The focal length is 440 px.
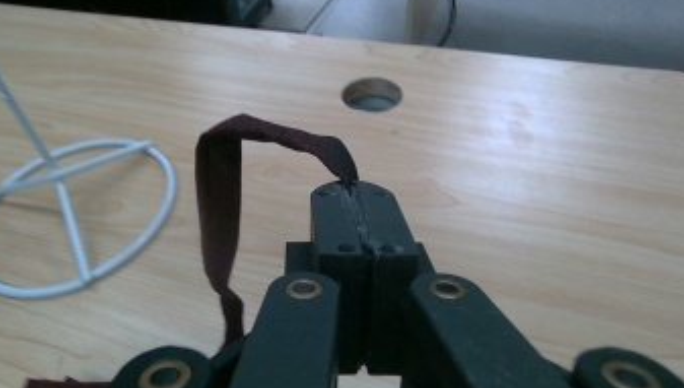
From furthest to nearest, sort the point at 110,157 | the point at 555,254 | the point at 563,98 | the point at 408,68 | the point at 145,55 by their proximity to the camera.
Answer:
the point at 145,55 → the point at 408,68 → the point at 563,98 → the point at 110,157 → the point at 555,254

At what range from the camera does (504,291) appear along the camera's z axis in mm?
239

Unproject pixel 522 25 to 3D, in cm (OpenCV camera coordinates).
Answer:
(68.6, -64.4, 172.7)

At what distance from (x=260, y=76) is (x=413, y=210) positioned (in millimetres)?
197

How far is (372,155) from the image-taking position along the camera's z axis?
1.027 feet

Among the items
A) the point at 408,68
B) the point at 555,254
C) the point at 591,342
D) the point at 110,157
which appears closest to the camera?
the point at 591,342

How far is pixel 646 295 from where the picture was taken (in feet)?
0.773

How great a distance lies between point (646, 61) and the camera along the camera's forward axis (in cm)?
151.9

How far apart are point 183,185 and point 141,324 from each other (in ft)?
0.341

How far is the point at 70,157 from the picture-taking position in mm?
324

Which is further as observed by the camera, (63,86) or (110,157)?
(63,86)

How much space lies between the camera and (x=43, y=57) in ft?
1.421

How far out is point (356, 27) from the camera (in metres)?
1.790

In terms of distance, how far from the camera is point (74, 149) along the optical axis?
0.325 metres

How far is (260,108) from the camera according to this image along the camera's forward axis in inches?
13.97

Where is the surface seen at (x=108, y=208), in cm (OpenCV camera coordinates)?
(-15.6, 0.9, 28.5)

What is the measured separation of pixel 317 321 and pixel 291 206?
22.2cm

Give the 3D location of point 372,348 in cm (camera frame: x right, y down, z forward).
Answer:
(0.6, 2.9, 8.3)

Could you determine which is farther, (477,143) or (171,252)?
(477,143)

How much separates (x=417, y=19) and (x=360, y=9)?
426 mm

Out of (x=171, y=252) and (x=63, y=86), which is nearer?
(x=171, y=252)

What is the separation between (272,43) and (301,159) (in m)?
0.172

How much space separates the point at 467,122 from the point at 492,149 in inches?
1.24
